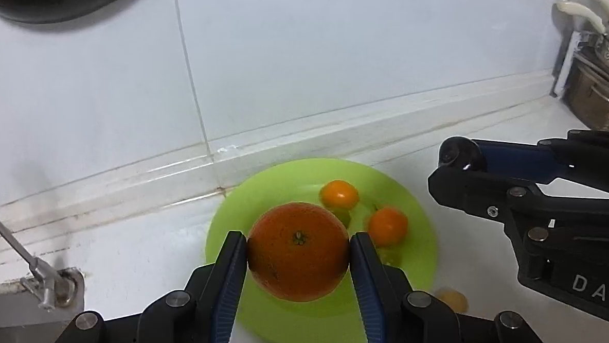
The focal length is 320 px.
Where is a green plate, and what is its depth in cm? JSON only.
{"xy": [325, 324], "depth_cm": 23.0}
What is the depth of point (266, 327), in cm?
22.5
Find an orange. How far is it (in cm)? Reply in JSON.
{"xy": [297, 243], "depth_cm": 10.6}
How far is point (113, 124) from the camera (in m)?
0.276
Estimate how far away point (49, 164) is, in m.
0.267
